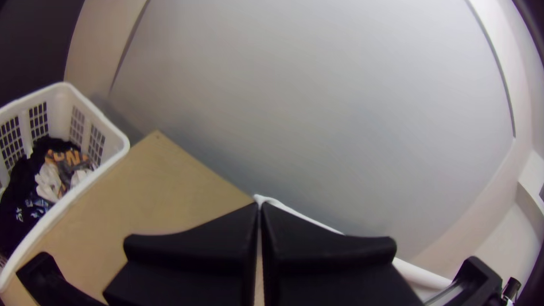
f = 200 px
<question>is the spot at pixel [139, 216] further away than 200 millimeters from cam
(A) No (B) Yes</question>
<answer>B</answer>
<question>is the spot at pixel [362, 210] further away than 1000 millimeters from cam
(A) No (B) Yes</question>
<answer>A</answer>
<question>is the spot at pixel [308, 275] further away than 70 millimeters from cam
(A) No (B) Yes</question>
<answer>A</answer>
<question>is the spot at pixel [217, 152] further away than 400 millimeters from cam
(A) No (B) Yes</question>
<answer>B</answer>
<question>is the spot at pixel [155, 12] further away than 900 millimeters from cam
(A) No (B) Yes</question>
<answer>A</answer>
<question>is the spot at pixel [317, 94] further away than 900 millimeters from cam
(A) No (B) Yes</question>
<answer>A</answer>
